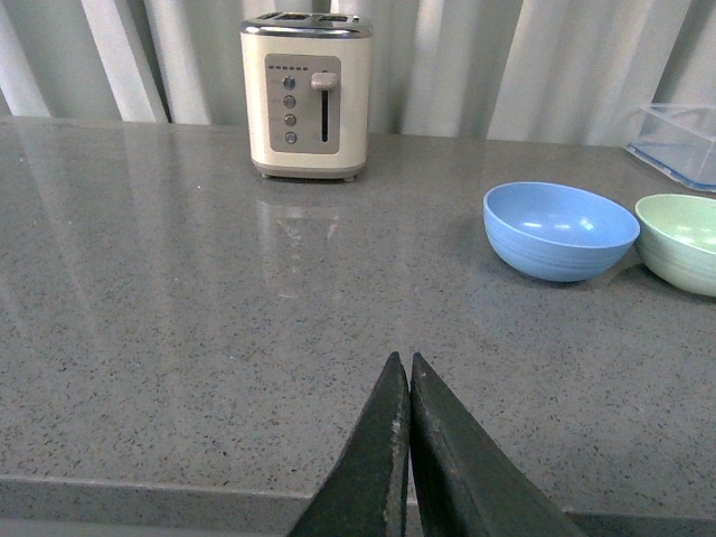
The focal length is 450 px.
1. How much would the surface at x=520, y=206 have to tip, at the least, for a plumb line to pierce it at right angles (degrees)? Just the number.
67
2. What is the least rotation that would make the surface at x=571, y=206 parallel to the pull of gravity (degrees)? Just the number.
20
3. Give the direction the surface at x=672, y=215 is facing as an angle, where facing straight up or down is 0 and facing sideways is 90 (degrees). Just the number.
64
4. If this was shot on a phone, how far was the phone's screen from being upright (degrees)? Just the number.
32
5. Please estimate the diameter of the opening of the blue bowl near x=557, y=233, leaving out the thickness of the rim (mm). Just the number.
128
